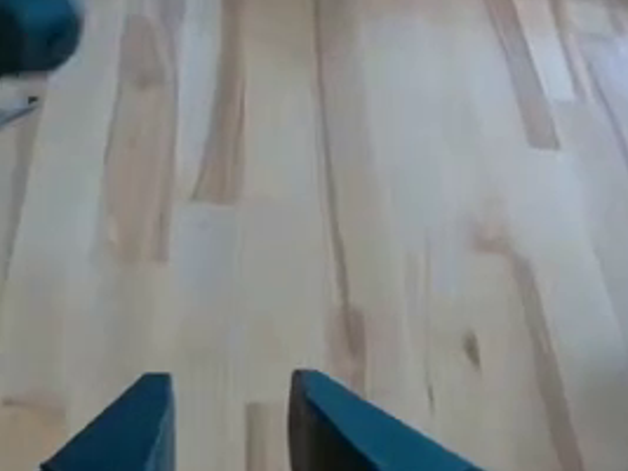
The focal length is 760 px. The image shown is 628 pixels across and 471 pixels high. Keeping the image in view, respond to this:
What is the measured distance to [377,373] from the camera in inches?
16.46

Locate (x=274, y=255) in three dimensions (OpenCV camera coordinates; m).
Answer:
(-0.025, 0.012, 0.449)

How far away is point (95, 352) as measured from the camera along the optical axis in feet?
1.255

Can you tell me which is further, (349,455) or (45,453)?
(45,453)

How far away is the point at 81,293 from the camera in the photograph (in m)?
0.401

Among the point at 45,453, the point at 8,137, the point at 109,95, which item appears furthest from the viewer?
the point at 109,95

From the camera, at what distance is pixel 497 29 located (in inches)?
24.90

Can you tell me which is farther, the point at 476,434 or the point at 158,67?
the point at 158,67

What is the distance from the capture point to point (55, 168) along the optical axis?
0.449 meters

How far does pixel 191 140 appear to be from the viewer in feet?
1.603

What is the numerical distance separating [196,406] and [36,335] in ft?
0.299

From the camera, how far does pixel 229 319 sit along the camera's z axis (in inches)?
16.35

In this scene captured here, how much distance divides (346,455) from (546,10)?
0.641 metres

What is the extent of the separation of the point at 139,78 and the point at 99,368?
22.0 cm

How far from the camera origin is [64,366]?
1.225 ft

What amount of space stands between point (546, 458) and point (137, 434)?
1.215ft

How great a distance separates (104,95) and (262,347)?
0.677 feet

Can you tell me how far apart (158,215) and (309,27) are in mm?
216

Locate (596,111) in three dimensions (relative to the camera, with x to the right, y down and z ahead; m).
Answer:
(0.196, -0.087, 0.596)

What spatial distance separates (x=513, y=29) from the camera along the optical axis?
63.7cm

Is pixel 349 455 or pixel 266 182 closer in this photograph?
pixel 349 455

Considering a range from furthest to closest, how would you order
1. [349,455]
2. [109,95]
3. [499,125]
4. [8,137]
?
[499,125], [109,95], [8,137], [349,455]

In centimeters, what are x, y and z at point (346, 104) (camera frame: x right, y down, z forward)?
(1.9, -8.8, 54.2)
